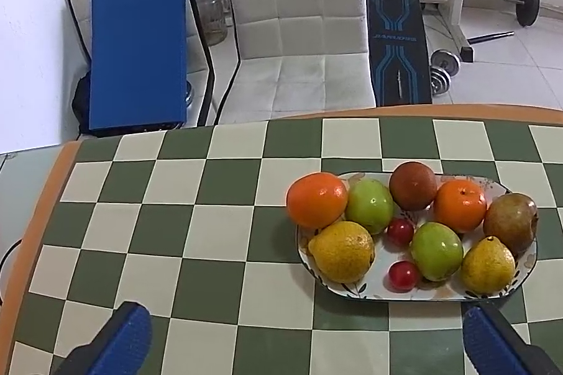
Hey, the place where the small red tomato seen at (404, 274) is: how would the tray seen at (373, 288) have to move to get there, in the camera's left/right, up/down and forward/back?
1: 0.03 meters to the right, 0.02 meters up, 0.01 meters back
2: 0.03 meters to the left, 0.02 meters up, 0.01 meters back
1
Getting the orange seen at (318, 198) to the small red tomato seen at (404, 274) means moving it which way on screen, right or left?
1: left
2: right
2
For moving the tray seen at (373, 288) to the orange seen at (318, 198), state the direction in the image: up or down.
1: down
2: up
2
Measured from the camera's view, what's the offset of the yellow fruit seen at (342, 249) from the small red tomato seen at (404, 274) in left/right, up/down and forward/back?
1: 0.07 meters to the right, 0.03 meters down, 0.01 meters back
2: 0.07 meters to the left, 0.03 meters down, 0.01 meters back
3: 0.07 meters to the right, 0.03 meters up, 0.01 meters back
4: 0.07 meters to the left, 0.03 meters up, 0.01 meters back
4
With an aperture of 0.12 meters, is the gripper wide enough for the orange seen at (318, 198)?
1: Yes
2: No
1
